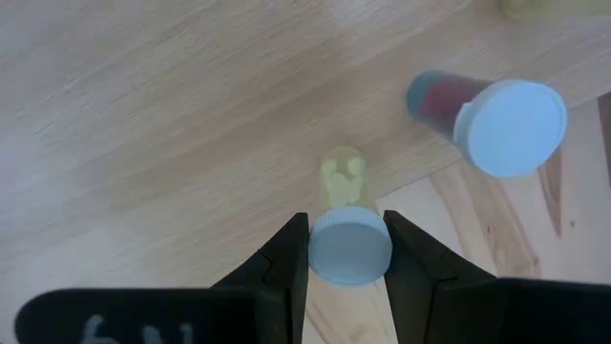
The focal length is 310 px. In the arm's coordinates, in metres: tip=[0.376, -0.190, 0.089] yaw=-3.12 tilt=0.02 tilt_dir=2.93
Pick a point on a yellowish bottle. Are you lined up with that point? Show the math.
Yellowish bottle: pixel (340, 158)
Going straight down, the gripper lands at: (341, 225)
Gap right in the image ≈ 0.003 m
Gap up in the image ≈ 0.011 m
Image right, in the arm's axes = (cos(yaw), sin(yaw)) = (cos(-3.12), sin(-3.12)) = (-1.000, -0.022)
Image up, in the arm's axes = (-sin(yaw), cos(yaw)) = (0.022, -1.000)
Move = gap right × image right + gap up × image up = 0.003 × (-1.000, -0.022) + 0.011 × (0.022, -1.000) = (-0.003, -0.011) m
Target = tip + move = (0.376, -0.190) + (-0.003, -0.011) = (0.373, -0.201) m
Length of the move = √((-0.003)² + (-0.011)²) = 0.011 m
Lined up (within 0.02 m)? 0.011 < 0.02, so yes
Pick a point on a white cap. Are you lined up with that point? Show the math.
White cap: pixel (510, 128)
Going straight down, the gripper lands at: (341, 225)
Gap right in the image ≈ 0.040 m
Gap up in the image ≈ 0.039 m
Image right, in the arm's axes = (cos(yaw), sin(yaw)) = (cos(-3.12), sin(-3.12)) = (-1.000, -0.022)
Image up, in the arm's axes = (-sin(yaw), cos(yaw)) = (0.022, -1.000)
Move = gap right × image right + gap up × image up = 0.040 × (-1.000, -0.022) + 0.039 × (0.022, -1.000) = (-0.039, -0.040) m
Target = tip + move = (0.376, -0.190) + (-0.039, -0.040) = (0.337, -0.230) m
Length of the move = √((-0.039)² + (-0.040)²) = 0.056 m
Lined up (within 0.02 m)? 0.056 ≥ 0.02, so no
